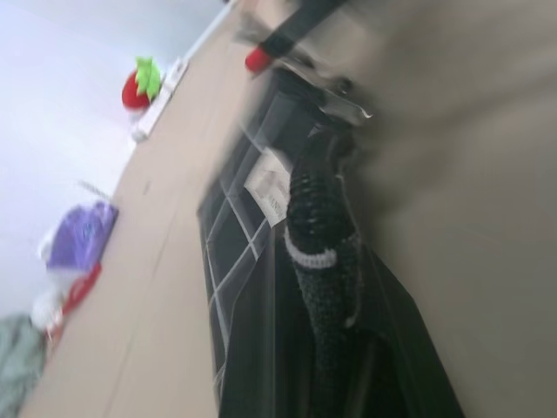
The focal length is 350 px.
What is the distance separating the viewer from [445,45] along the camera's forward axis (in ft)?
0.470

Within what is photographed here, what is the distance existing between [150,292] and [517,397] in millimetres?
267

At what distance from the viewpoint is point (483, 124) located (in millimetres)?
111

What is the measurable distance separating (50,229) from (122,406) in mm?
468

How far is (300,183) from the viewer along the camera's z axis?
6.5 centimetres

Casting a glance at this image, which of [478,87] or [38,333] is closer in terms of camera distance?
[478,87]

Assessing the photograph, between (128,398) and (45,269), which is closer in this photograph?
(128,398)

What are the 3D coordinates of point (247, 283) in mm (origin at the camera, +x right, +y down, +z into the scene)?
(-6, 16, 73)

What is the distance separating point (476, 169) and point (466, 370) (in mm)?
59

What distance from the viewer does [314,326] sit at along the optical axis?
0.061 meters

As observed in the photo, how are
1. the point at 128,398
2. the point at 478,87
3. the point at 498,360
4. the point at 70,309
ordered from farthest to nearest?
the point at 70,309 → the point at 128,398 → the point at 478,87 → the point at 498,360

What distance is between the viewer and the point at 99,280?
17.49 inches

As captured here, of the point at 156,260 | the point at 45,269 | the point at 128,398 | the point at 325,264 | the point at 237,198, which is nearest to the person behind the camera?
the point at 325,264

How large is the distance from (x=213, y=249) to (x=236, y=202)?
0.102ft

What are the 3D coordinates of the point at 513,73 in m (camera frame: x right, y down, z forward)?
(0.078, -0.045, 0.111)

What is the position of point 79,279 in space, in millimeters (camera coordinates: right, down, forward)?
(-278, 98, 479)

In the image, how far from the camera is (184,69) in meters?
0.705

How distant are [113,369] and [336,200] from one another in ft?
0.940

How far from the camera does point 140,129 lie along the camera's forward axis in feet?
2.234

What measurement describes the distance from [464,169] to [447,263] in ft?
0.105

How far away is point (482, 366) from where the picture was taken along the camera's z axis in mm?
79

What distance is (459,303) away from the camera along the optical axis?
0.090 metres

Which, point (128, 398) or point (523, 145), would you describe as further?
point (128, 398)
